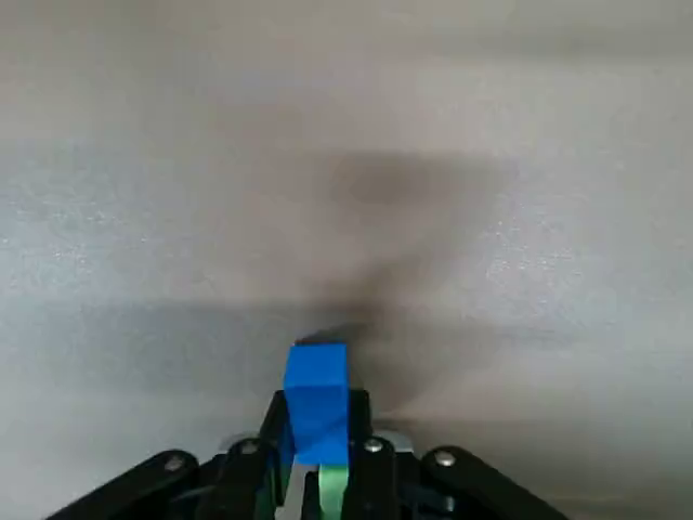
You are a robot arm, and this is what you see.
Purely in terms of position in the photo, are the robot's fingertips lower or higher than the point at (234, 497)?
higher
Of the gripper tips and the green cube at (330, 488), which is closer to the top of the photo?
the gripper tips
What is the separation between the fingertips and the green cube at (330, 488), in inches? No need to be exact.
approx. 1 inch
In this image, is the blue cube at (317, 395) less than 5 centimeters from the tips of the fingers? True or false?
true
